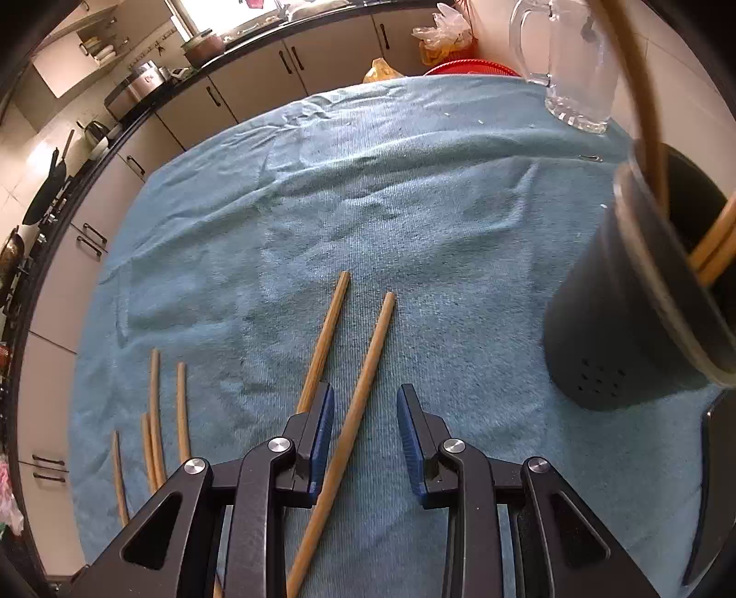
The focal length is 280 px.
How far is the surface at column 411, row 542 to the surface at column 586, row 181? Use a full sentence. The actual distance between the surface at column 411, row 542 and the surface at column 586, row 181 is close to 0.261m.
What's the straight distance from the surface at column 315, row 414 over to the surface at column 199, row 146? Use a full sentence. Taking depth into account, the surface at column 315, row 414 and the surface at column 199, row 146 are 0.430m apart.
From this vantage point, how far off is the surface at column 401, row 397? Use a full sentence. The surface at column 401, row 397 lies at roughly 0.113m from the camera.
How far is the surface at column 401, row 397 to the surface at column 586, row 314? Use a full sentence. The Euclidean distance from the surface at column 401, row 397 to the surface at column 586, row 314 measures 0.081m.
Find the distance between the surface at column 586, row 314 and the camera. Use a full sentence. Along the camera's viewing axis, the surface at column 586, row 314 is 0.078m out.
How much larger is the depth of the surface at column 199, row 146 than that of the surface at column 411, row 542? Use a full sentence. The additional distance from the camera to the surface at column 199, row 146, beyond the surface at column 411, row 542, is 0.216m.
